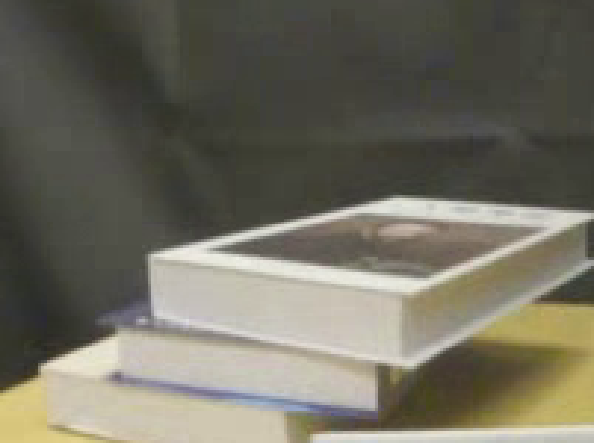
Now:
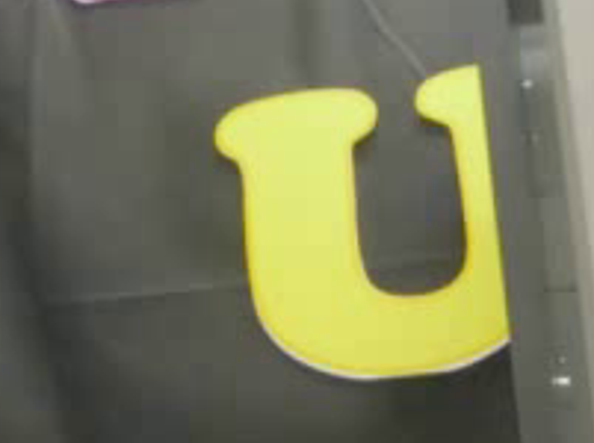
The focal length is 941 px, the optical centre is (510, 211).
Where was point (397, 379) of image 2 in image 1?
out of view
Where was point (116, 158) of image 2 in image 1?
out of view
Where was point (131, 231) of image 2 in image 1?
out of view
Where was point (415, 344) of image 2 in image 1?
out of view
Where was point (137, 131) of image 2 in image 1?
out of view
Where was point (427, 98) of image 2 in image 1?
out of view
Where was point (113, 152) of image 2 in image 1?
out of view
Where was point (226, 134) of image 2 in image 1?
out of view
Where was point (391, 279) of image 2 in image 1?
out of view
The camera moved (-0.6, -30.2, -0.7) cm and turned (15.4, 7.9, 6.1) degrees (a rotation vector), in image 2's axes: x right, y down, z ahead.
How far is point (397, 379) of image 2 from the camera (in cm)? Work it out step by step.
Same point in image 1: out of view, so can't triangulate
Depth ≈ 87.1 cm
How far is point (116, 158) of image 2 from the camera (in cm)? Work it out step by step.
Same point in image 1: out of view, so can't triangulate
Depth ≈ 94.2 cm
